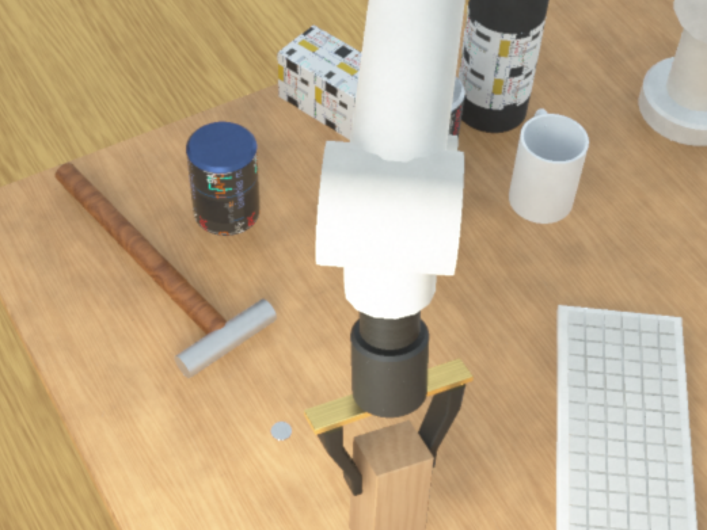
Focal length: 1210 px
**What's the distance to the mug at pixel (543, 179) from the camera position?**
1.31 metres

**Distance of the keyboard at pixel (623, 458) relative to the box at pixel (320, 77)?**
0.55 metres

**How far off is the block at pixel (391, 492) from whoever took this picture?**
0.96 metres

